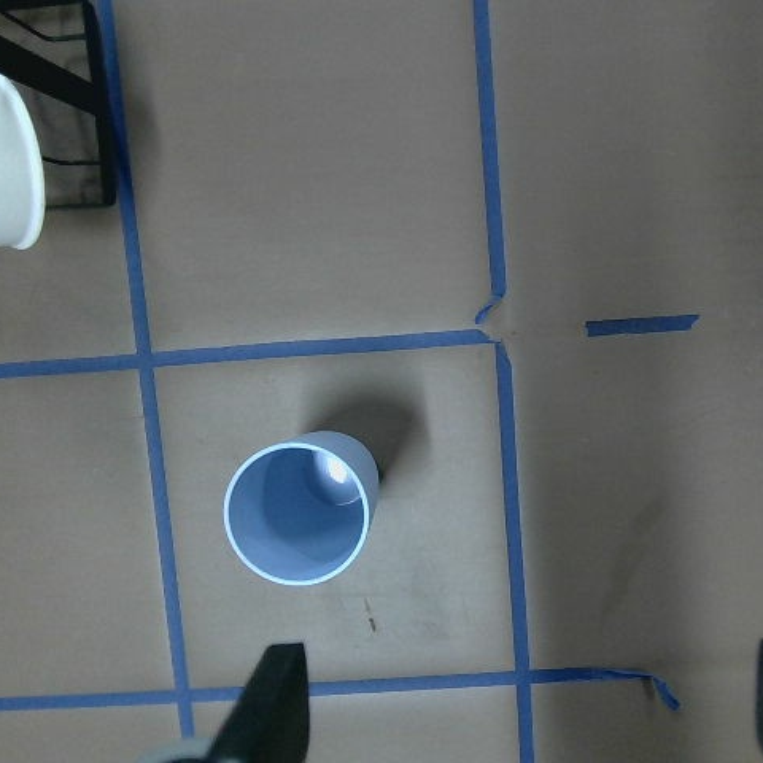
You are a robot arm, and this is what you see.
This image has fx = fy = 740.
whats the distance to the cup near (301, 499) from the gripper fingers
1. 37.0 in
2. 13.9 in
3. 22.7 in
2.

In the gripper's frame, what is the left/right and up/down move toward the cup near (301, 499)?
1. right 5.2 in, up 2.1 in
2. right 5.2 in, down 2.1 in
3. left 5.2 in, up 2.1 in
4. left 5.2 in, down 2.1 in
4.

